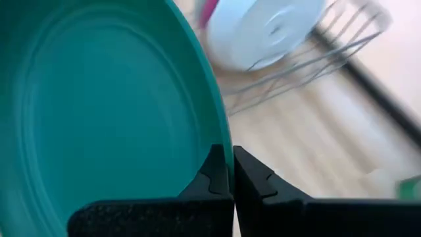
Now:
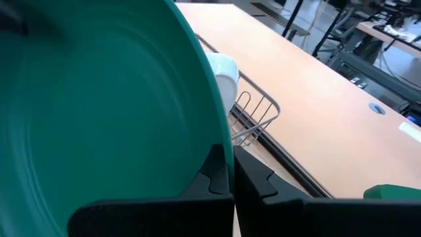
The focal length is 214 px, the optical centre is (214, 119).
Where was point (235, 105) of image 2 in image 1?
[316, 25]
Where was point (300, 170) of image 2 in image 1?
[399, 104]
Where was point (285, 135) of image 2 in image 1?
[384, 61]
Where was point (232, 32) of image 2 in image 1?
out of view
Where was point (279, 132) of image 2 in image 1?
[374, 58]
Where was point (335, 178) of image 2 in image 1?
out of view
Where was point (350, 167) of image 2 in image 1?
out of view
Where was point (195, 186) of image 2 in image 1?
on the gripper
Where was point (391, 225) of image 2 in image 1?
on the gripper
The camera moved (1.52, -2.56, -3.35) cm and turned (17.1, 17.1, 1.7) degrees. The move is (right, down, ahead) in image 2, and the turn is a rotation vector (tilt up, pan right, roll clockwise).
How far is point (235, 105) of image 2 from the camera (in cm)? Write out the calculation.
Same point in image 1: (316, 25)
Lens distortion: small
With the camera's turn undone = (316, 25) rotated by (-17.1, -17.1, -1.7) degrees = (239, 97)
Parallax in y = 97 - 105 = -8 px, too small to triangulate
Estimated depth: about 65.1 cm
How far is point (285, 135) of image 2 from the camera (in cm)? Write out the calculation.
Same point in image 1: (384, 61)
Lens distortion: small
With the camera's turn undone = (384, 61) rotated by (-17.1, -17.1, -1.7) degrees = (293, 127)
Parallax in x = 293 - 285 = 8 px, too small to triangulate
Estimated depth: about 64.4 cm
